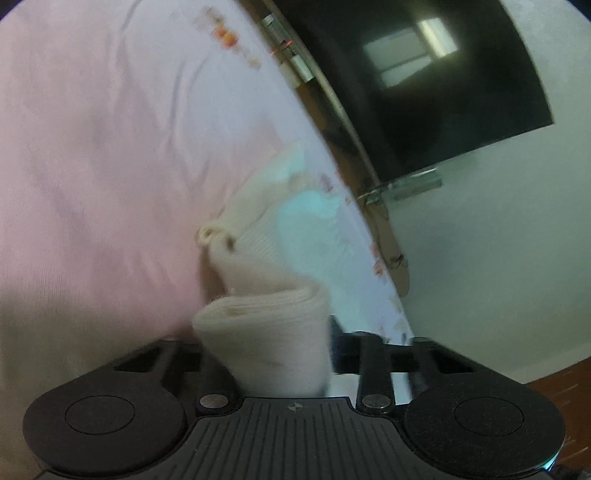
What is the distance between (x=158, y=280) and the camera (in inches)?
3.92

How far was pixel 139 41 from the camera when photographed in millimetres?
116

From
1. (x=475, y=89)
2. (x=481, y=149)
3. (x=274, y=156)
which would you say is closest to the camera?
(x=274, y=156)

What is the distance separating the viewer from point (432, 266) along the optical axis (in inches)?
46.25

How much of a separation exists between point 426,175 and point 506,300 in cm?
87.9

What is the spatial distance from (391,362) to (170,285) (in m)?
0.089

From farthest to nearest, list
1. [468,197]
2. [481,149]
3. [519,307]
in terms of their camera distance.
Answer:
[519,307]
[468,197]
[481,149]

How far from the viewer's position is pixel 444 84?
0.603m

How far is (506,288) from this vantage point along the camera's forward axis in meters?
1.117

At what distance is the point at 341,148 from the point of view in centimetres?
80.4

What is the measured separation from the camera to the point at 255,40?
0.296m

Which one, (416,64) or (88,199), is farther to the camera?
(416,64)

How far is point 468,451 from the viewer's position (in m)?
0.038

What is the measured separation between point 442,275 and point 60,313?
1366mm

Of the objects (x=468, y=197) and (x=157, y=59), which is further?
(x=468, y=197)

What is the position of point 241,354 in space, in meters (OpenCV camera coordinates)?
(-0.015, 0.028, 0.075)

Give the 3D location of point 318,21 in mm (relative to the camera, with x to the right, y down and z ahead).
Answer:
(71, -700, 606)

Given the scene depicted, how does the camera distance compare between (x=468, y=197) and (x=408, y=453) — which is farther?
(x=468, y=197)

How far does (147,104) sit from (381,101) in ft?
2.513

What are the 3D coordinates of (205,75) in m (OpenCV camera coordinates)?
(-0.069, -0.139, 0.173)

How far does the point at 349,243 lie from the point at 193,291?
0.788 feet

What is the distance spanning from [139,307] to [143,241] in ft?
0.085

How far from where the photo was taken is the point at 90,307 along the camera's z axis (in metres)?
0.072
